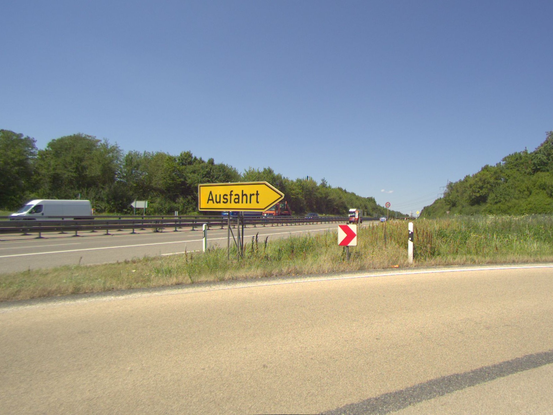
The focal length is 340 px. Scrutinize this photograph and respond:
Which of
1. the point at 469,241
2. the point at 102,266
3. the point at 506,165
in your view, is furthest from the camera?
the point at 506,165

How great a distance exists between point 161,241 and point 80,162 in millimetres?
55639

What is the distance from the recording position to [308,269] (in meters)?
7.19

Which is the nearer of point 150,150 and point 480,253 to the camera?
point 480,253

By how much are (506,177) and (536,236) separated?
72.8m

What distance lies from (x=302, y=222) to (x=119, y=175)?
39603 millimetres

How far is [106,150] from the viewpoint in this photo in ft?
211

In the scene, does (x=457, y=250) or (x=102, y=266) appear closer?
(x=102, y=266)

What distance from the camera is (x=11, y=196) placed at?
2227 inches

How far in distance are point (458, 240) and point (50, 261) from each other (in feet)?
43.5

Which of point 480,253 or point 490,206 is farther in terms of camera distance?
point 490,206

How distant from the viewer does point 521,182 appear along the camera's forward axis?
2653 inches

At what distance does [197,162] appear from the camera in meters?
74.2

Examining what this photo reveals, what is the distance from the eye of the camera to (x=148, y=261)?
32.0 feet

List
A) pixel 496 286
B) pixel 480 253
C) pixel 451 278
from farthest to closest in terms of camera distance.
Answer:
pixel 480 253
pixel 451 278
pixel 496 286

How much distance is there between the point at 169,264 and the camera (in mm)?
9392

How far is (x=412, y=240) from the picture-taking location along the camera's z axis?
33.0ft

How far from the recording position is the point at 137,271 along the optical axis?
340 inches

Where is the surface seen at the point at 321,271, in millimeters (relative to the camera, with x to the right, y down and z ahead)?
(921, 1236, 6822)

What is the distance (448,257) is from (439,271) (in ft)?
5.80

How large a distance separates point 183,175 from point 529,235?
6592 cm

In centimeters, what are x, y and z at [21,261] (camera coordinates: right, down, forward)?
(-656, 135, 906)

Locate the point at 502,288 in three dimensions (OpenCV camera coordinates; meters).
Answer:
(4.01, 1.38, 5.86)
